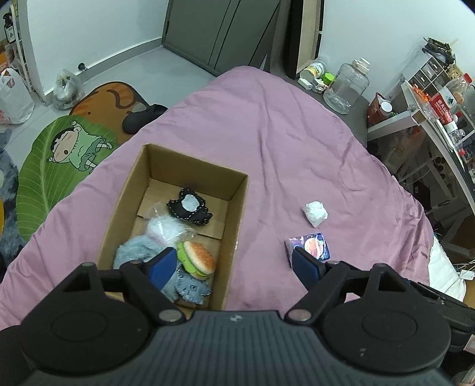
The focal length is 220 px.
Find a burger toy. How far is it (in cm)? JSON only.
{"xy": [199, 260], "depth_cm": 27.4}
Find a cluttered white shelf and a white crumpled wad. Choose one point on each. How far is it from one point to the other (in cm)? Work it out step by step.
Cluttered white shelf: pixel (416, 116), depth ≈ 44.6 cm
White crumpled wad: pixel (315, 214), depth ≈ 39.9 cm
Gap across the image ≈ 45.8 cm
Depth gap = 44.6 - 39.9 = 4.7 cm
Total distance = sqrt(gap across the image^2 + depth gap^2) = sqrt(45.8^2 + 4.7^2) = 46.0 cm
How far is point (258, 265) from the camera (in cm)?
34.7
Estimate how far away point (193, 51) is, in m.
1.22
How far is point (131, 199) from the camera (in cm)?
28.3
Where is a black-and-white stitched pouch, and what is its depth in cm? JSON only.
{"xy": [190, 208], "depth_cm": 32.8}
